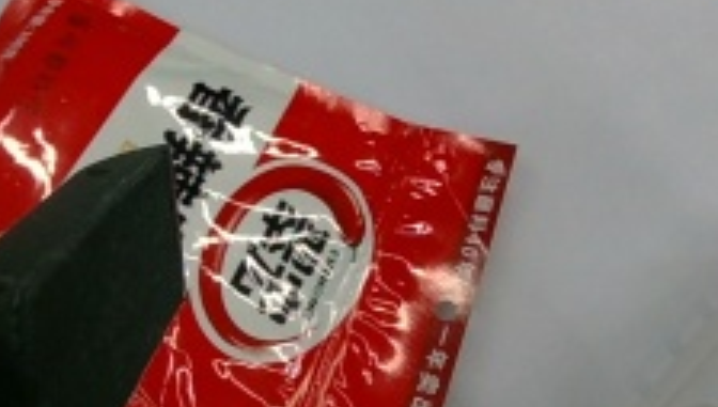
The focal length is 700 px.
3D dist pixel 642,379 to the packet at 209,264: 180 millimeters.
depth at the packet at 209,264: 268 millimeters.
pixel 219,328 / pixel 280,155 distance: 74 millimeters.
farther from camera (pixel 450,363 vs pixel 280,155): Pixel 280,155.
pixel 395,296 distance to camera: 268 millimeters.
